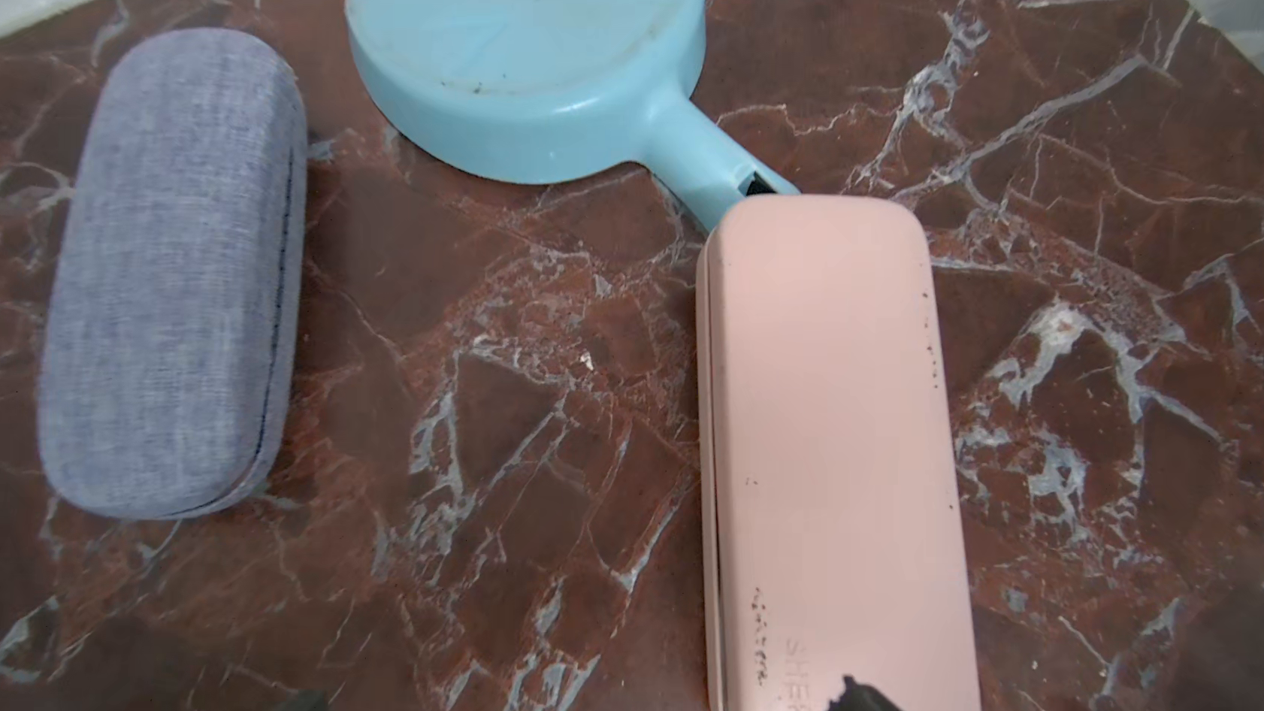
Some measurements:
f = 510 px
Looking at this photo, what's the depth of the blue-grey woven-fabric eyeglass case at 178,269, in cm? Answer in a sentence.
The blue-grey woven-fabric eyeglass case at 178,269 has a depth from the camera of 15.0 cm.
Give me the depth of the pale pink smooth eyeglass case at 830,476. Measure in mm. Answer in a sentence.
In camera coordinates, the pale pink smooth eyeglass case at 830,476 has a depth of 147 mm.
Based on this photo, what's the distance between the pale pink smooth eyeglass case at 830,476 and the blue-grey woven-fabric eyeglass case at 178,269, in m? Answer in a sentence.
The straight-line distance between the pale pink smooth eyeglass case at 830,476 and the blue-grey woven-fabric eyeglass case at 178,269 is 0.200 m.
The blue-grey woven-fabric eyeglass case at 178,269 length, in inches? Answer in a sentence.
Along its longest axis, the blue-grey woven-fabric eyeglass case at 178,269 measures 6.2 in.
